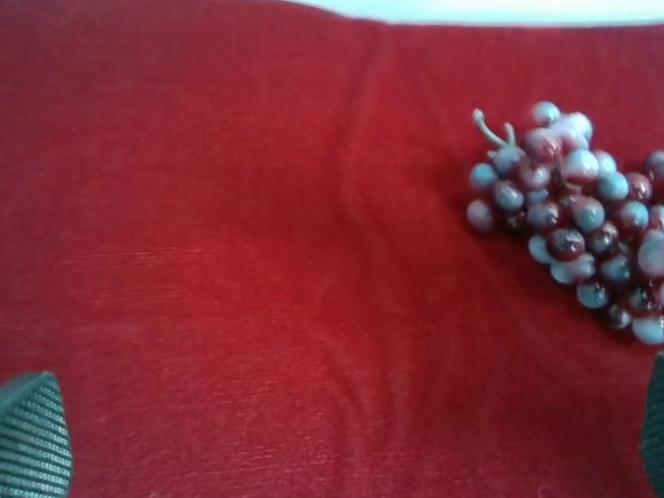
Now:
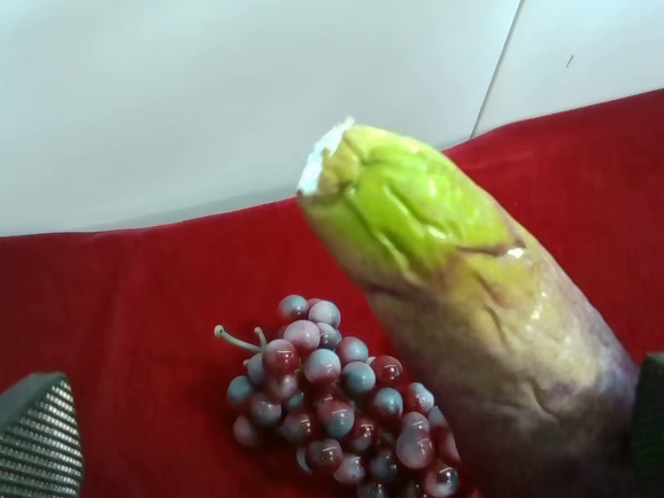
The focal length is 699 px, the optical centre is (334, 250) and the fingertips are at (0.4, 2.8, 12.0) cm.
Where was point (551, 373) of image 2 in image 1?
out of view
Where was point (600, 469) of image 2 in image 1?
out of view
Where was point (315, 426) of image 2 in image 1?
[562, 217]
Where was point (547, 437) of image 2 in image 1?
out of view
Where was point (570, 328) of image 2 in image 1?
out of view
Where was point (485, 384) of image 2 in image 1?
out of view
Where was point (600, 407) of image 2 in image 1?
out of view
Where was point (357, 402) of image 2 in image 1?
[605, 207]
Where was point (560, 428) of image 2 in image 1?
out of view
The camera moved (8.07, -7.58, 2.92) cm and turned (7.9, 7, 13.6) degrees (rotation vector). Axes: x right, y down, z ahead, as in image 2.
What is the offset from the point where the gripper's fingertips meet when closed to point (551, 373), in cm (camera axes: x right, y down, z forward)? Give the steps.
Same point in image 1: out of view, so can't triangulate
Depth ~ 11.8 cm
Right of the camera = (x - centre x) * depth / focal length = (551 - 334) * 11.8 / 699 = 3.7 cm
Down from the camera = (y - centre y) * depth / focal length = (373 - 250) * 11.8 / 699 = 2.1 cm
Offset = (right, down, depth) - fingertips = (3.7, 2.1, 11.8) - (0.4, 2.8, 12.0) = (3.3, -0.7, -0.2) cm
If I closed now, would that point be between the fingertips? maybe
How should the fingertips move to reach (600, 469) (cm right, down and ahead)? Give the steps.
Same point in image 1: out of view, so can't triangulate
Depth ~ 11.8 cm
Right of the camera = (x - centre x) * depth / focal length = (600 - 334) * 11.8 / 699 = 4.5 cm
Down from the camera = (y - centre y) * depth / focal length = (469 - 250) * 11.8 / 699 = 3.7 cm
Offset = (right, down, depth) - fingertips = (4.5, 3.7, 11.8) - (0.4, 2.8, 12.0) = (4.1, 0.9, -0.2) cm
If I closed now, would that point be between the fingertips? maybe
